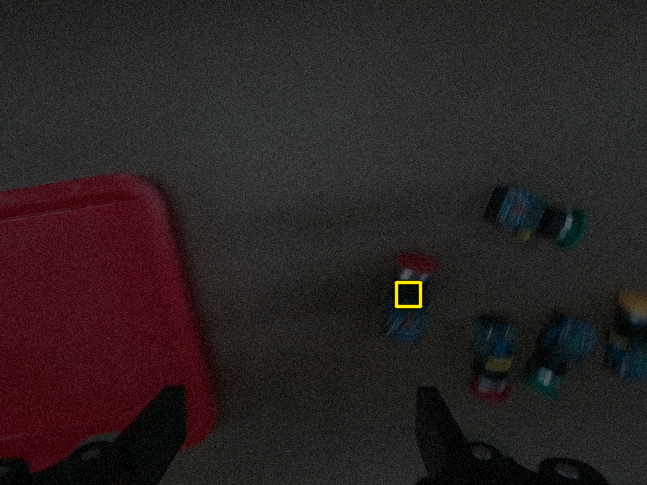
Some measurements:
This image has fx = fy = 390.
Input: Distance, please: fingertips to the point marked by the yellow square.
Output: 21.3 cm
